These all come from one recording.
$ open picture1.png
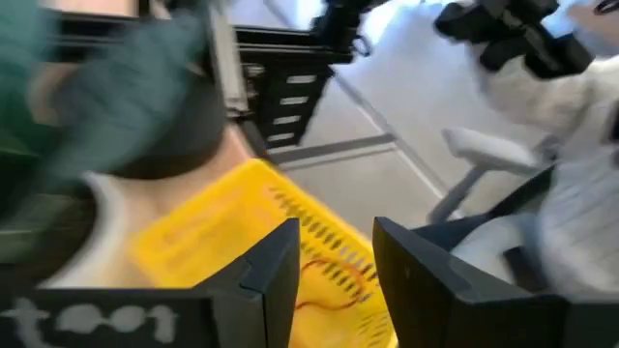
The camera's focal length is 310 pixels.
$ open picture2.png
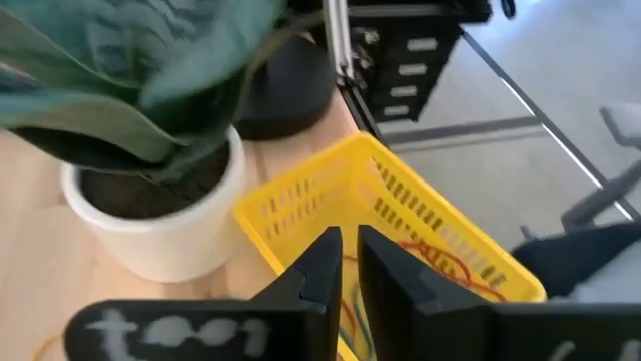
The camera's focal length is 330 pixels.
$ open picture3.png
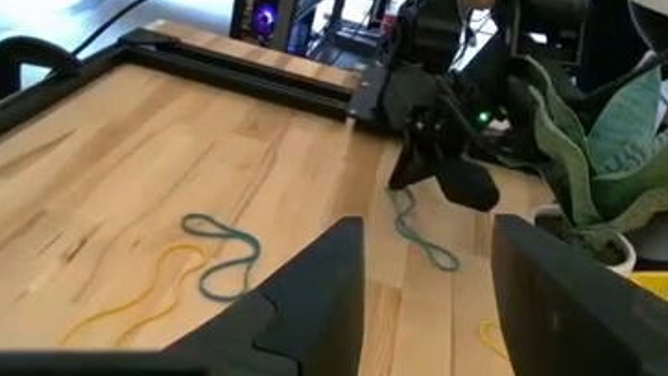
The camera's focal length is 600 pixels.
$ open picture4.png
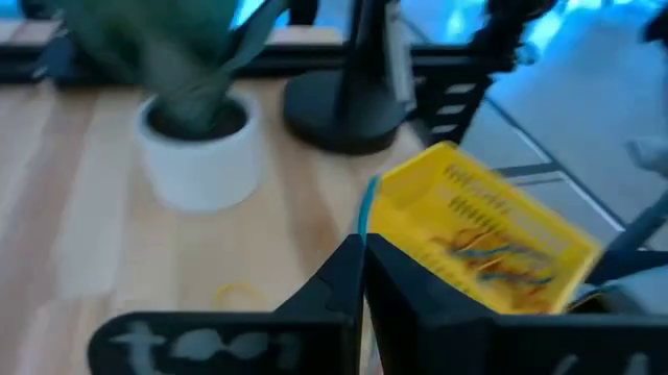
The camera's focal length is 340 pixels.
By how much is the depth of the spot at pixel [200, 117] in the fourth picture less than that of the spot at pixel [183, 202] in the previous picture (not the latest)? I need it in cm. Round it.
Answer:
31 cm
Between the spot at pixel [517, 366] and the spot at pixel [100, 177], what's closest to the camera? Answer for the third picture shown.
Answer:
the spot at pixel [517, 366]
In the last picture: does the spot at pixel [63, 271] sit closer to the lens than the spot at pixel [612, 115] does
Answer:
yep
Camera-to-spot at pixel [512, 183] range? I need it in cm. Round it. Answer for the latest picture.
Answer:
167 cm
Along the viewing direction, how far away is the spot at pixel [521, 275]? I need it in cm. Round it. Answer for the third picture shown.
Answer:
9 cm
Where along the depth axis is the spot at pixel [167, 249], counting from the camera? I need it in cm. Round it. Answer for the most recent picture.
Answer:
27 cm
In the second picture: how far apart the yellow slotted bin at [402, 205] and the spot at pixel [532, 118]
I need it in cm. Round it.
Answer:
183 cm
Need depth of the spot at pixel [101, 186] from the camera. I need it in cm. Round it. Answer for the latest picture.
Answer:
31 cm
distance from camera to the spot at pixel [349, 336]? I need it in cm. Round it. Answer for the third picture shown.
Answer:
8 cm
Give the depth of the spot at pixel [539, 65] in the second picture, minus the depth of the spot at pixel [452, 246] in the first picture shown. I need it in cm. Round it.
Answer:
135 cm
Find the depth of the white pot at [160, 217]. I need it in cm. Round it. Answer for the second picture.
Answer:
17 cm
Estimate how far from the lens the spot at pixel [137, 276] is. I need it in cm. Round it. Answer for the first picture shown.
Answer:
21 cm
